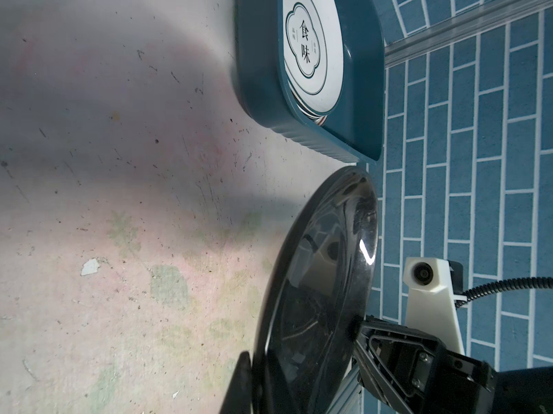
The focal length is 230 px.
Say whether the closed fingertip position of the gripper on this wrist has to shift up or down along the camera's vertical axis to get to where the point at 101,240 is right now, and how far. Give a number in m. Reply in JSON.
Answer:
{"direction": "up", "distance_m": 0.036}

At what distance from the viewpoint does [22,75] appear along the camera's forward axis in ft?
0.42

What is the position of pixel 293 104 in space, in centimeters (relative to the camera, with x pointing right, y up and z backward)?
(1.5, 9.0, -23.2)

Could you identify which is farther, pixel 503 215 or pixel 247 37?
pixel 503 215

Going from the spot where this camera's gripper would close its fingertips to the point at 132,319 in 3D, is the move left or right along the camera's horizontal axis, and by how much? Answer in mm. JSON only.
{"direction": "left", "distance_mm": 106}

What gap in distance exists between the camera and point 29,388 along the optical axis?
12.1 centimetres

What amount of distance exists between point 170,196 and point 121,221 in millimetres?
45

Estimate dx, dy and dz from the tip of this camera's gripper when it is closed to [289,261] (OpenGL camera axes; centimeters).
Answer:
(1.4, 3.8, -0.2)

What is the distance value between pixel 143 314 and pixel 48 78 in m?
0.17

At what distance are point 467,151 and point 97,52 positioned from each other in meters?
0.64

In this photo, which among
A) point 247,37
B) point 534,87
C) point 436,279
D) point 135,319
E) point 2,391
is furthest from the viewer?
point 534,87

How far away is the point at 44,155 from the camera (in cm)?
13.3

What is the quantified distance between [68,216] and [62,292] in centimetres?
4.7

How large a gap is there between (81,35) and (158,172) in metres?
0.09

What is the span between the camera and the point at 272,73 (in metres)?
0.22

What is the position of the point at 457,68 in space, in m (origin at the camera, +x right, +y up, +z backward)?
(0.378, 0.271, -0.556)

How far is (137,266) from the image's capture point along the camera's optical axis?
17.5 centimetres

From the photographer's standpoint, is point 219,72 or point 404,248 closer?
point 219,72

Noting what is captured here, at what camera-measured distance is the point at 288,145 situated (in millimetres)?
355

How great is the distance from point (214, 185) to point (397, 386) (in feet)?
0.75

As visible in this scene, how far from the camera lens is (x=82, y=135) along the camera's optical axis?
14.9 cm

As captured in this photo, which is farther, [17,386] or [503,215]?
[503,215]

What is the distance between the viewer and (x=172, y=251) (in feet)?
0.66

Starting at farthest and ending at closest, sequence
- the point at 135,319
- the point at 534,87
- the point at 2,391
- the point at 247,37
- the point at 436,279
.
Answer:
the point at 534,87
the point at 247,37
the point at 436,279
the point at 135,319
the point at 2,391

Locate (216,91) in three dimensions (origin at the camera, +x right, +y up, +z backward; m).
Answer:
(-0.065, 0.112, -0.247)

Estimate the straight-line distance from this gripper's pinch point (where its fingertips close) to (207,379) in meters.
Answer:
0.19

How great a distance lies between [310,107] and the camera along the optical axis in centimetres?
30.8
